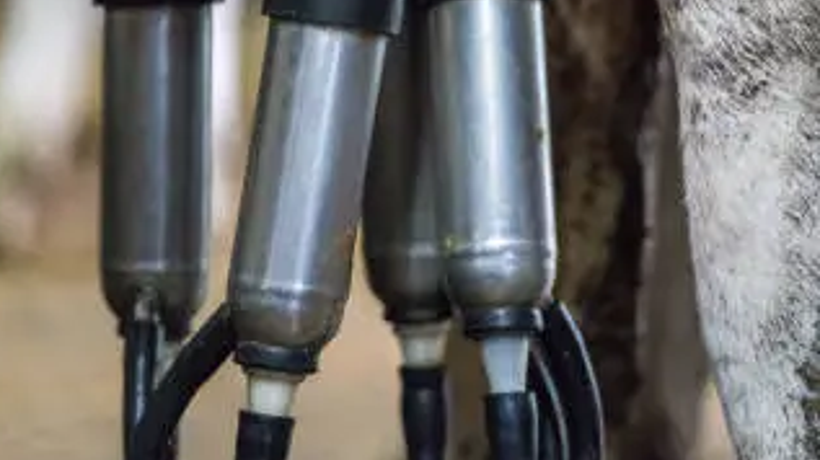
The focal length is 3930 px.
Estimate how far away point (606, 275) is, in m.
1.93
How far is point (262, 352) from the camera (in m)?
1.50
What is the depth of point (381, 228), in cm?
163.9
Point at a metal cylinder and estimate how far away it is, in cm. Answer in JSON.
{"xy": [303, 187], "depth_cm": 149.6}
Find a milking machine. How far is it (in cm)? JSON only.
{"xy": [441, 259], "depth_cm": 159.9}
